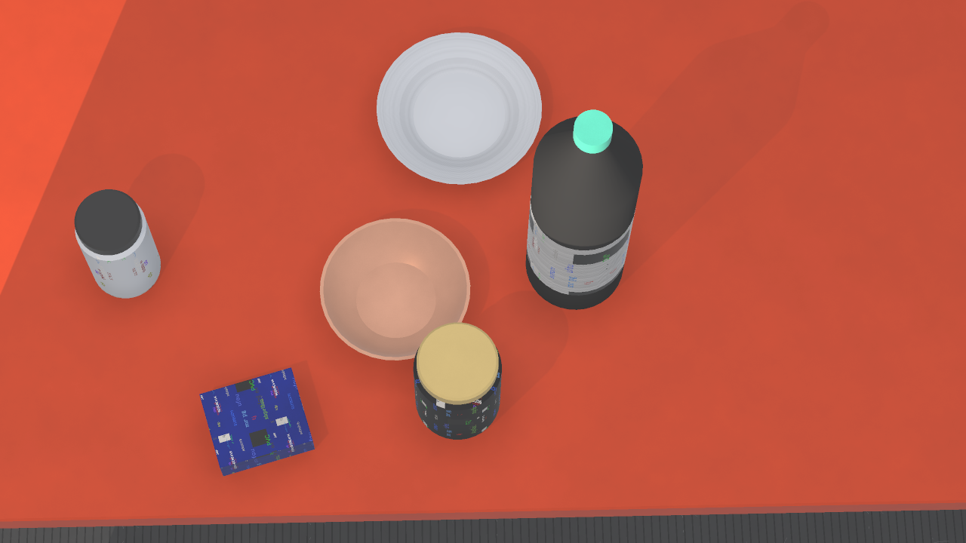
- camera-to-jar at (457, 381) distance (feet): 6.1
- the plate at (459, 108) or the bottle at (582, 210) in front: bottle
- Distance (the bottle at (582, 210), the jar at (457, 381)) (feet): 0.6
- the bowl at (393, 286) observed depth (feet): 6.6
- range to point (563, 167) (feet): 5.8
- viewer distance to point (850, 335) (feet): 6.6
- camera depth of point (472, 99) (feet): 6.8
